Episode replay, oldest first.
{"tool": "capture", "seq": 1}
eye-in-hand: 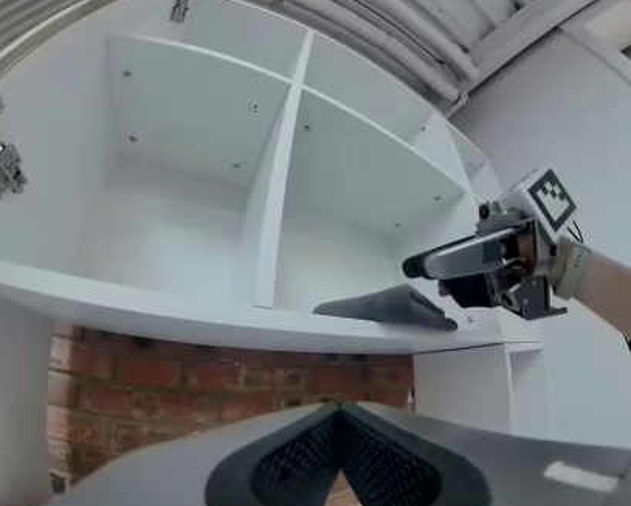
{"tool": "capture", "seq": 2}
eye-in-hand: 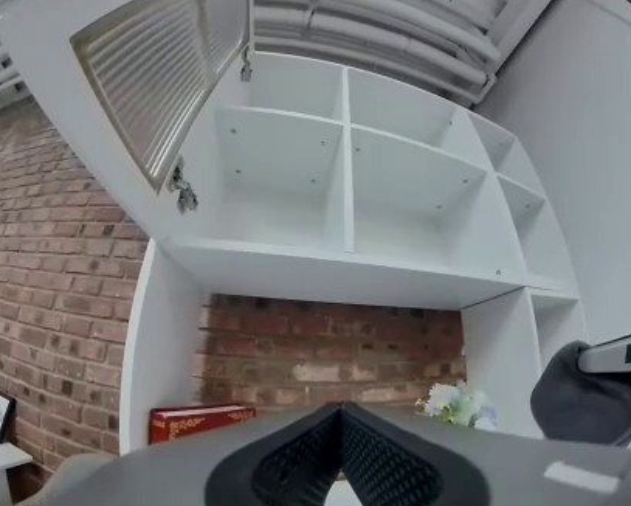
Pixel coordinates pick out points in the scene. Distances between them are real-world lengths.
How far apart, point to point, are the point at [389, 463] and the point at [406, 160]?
Just about 61.1 cm.
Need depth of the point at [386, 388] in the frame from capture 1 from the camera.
Somewhere near 51.1 cm.
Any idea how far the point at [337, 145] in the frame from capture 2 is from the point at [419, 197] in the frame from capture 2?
That's roughly 30.6 cm.
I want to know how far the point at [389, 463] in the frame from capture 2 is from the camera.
Depth: 6.0 cm.
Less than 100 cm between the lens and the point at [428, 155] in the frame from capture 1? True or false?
True
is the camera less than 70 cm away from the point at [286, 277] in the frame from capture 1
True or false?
True
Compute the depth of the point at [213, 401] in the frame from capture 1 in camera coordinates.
Approximately 35.5 cm.
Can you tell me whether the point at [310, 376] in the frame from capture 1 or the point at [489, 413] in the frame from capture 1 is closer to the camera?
The point at [489, 413] in the frame from capture 1 is in front.
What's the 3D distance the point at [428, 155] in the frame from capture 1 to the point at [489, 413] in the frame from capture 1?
About 63.9 cm apart.
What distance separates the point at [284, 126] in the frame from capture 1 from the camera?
It's about 25.6 cm away.
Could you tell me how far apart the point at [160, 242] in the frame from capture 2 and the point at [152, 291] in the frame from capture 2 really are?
I'd say 6.9 cm.
